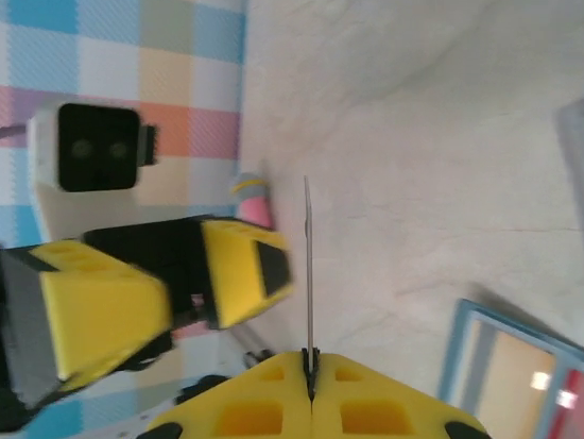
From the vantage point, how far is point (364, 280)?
1.399 feet

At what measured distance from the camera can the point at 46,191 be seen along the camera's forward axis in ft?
0.645

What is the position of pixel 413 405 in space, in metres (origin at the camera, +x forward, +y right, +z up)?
(0.066, 0.020, -0.030)

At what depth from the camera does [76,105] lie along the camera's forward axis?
18.7 centimetres

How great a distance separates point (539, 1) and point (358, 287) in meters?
0.290

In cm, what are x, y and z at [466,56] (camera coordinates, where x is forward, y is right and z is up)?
(31.0, 13.2, 12.3)

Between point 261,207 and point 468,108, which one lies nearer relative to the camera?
point 468,108

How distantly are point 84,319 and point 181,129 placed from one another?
0.650 m

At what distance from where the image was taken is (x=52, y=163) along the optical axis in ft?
0.616

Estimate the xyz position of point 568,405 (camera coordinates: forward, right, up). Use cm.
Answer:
(24.3, 16.6, -11.2)

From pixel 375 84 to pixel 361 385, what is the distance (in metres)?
0.377

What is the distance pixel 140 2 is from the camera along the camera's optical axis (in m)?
0.679

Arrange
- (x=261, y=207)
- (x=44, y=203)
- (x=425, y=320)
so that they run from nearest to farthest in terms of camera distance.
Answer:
(x=44, y=203), (x=425, y=320), (x=261, y=207)

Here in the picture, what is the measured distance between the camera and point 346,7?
0.447m

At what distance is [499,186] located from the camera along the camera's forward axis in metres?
0.288

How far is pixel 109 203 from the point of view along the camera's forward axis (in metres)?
0.213

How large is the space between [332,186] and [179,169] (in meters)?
0.376

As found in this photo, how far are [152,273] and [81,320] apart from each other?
0.281 ft

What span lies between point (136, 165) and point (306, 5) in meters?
0.402

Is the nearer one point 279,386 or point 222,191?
point 279,386

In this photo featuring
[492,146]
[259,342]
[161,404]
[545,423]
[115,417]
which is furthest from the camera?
[161,404]

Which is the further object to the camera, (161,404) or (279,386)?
(161,404)

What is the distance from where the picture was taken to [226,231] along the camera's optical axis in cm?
20.8
